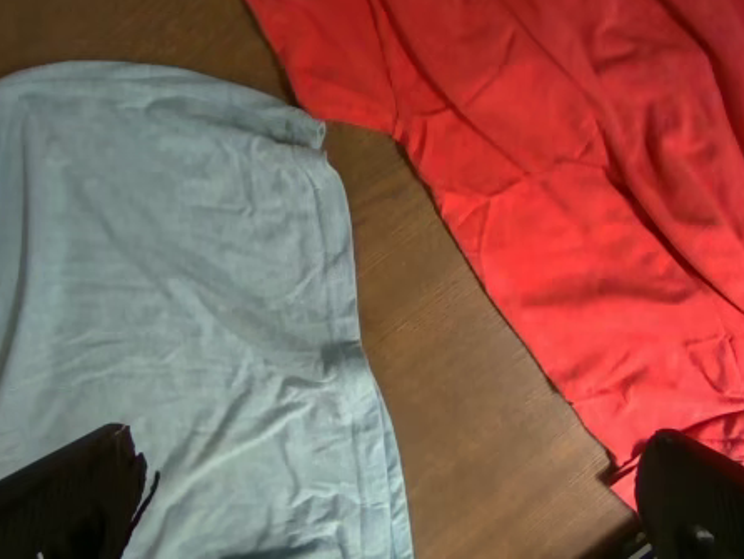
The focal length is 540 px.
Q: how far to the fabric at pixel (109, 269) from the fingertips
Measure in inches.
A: 13.3
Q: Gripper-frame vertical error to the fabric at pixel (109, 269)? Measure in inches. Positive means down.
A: 3.6
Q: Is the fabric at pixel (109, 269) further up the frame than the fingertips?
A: yes
